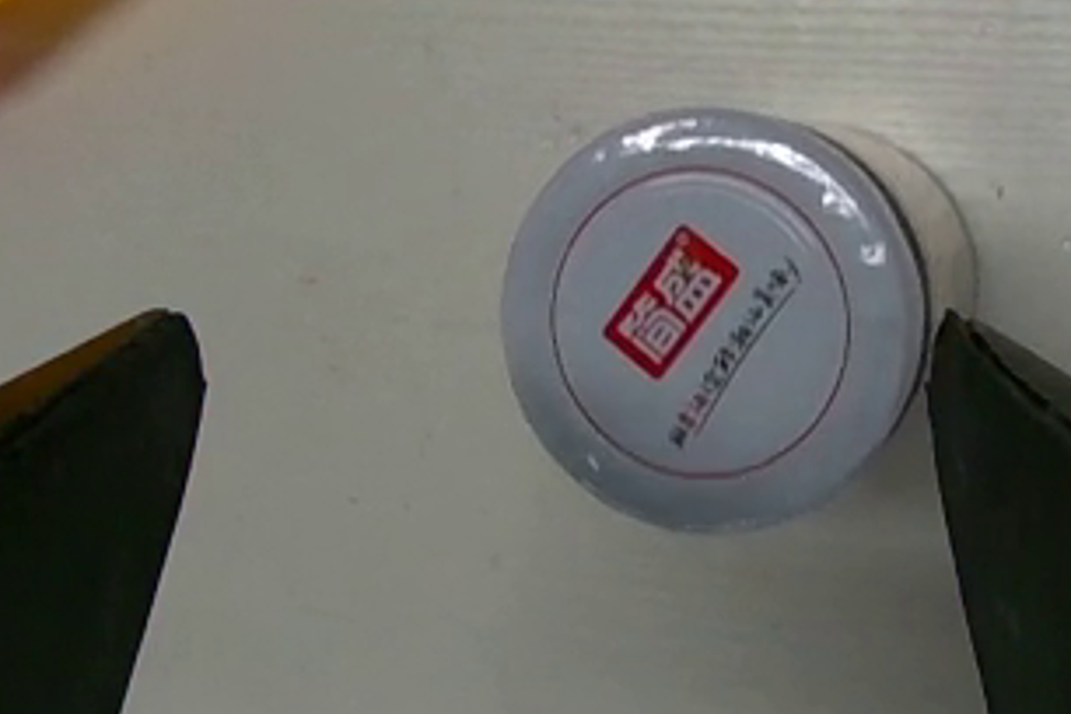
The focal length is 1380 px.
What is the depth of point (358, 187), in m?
0.322
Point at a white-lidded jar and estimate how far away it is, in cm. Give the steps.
Pixel: (722, 323)
Edge pixels: (664, 522), (765, 118)
Apparent span = √((765 - 664)² + (522 - 118)²) = 416 px
True span ≈ 6.0 cm
Depth = focal length × true span / apparent span = 1380 × 6.0 / 416 = 19.9 cm
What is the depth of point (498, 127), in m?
0.310
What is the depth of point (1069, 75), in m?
0.269
